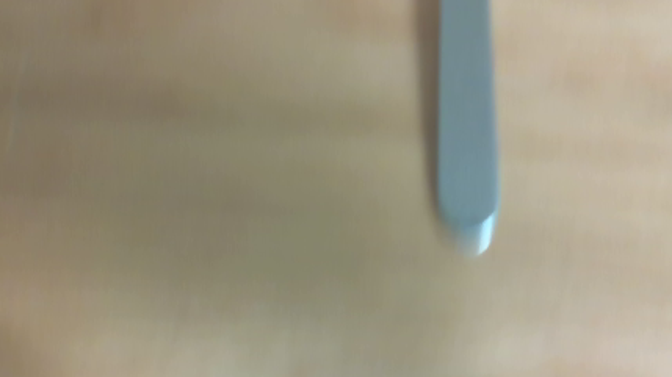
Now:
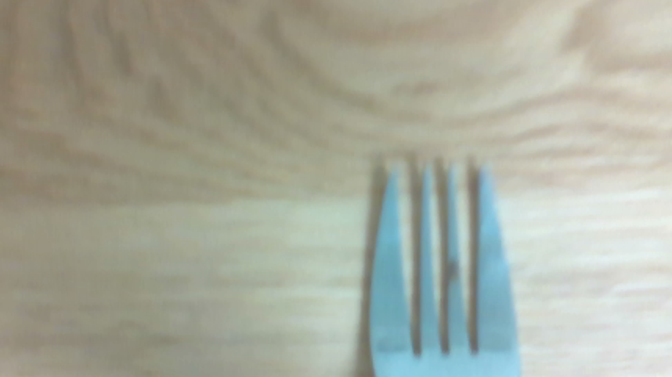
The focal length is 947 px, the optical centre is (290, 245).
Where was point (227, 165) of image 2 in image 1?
out of view
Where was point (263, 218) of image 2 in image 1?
out of view
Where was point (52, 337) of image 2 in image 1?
out of view
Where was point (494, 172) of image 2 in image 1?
out of view
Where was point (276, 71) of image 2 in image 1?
out of view
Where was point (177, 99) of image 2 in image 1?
out of view
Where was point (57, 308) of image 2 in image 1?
out of view
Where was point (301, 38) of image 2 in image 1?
out of view
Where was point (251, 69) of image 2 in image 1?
out of view
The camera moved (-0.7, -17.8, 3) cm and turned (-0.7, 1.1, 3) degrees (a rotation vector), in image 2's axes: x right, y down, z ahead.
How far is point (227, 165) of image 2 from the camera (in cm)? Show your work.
Match in image 1: out of view, so can't triangulate
Depth ≈ 18.4 cm
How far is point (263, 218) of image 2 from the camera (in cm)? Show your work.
Match in image 1: out of view, so can't triangulate
Depth ≈ 18.4 cm
